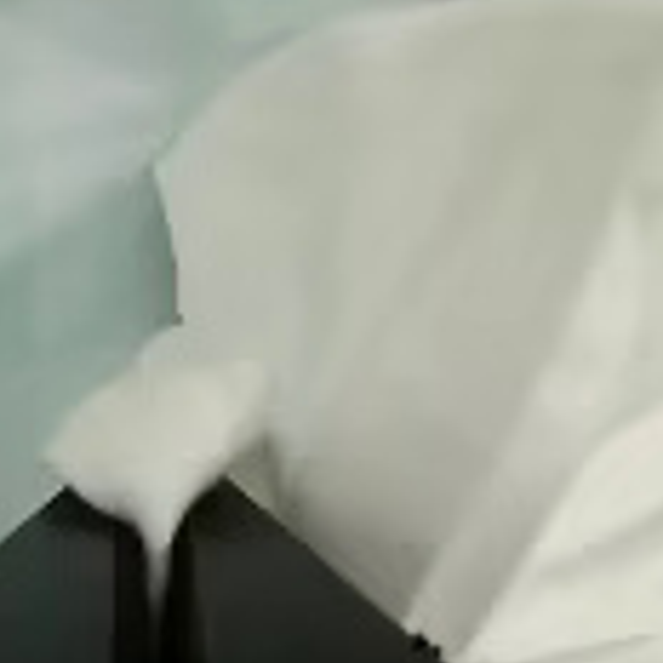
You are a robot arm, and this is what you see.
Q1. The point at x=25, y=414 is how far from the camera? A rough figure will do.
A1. 312 millimeters

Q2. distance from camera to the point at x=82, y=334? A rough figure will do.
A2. 317 millimeters

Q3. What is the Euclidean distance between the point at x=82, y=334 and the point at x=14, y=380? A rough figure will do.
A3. 20 millimeters

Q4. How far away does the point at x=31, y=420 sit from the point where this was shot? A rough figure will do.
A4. 313 millimeters

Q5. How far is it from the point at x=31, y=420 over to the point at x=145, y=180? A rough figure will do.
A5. 62 millimeters

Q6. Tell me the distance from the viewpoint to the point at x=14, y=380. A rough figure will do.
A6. 307 millimeters

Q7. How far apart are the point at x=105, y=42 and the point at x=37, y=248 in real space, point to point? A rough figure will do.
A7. 48 millimeters

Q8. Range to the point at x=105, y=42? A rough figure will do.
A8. 297 millimeters

